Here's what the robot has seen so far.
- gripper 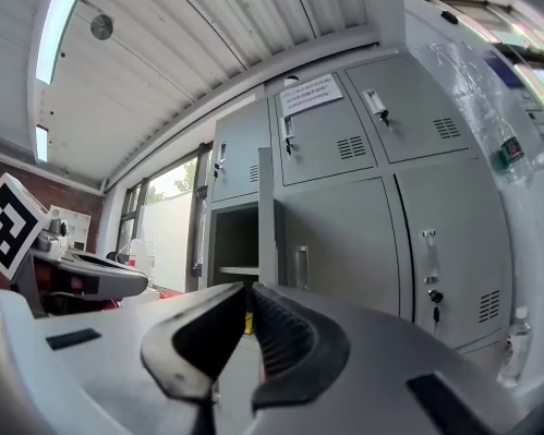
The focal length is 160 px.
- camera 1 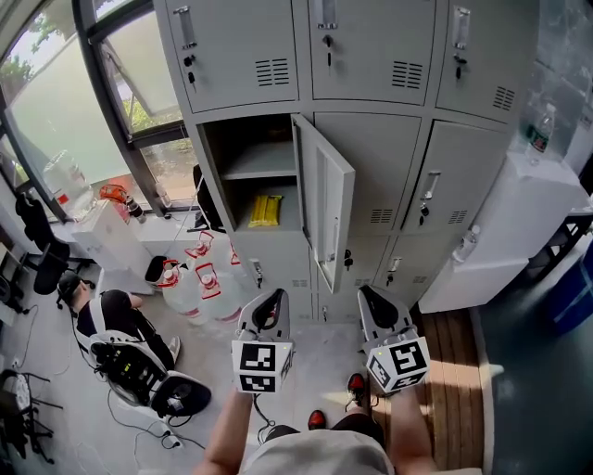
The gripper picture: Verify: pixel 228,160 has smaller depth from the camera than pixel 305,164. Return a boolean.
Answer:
False
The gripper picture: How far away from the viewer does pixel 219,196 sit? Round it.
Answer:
23in
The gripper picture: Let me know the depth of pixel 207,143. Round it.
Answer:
73in
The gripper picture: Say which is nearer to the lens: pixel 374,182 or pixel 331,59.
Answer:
Pixel 374,182
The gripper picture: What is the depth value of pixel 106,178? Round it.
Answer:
106in
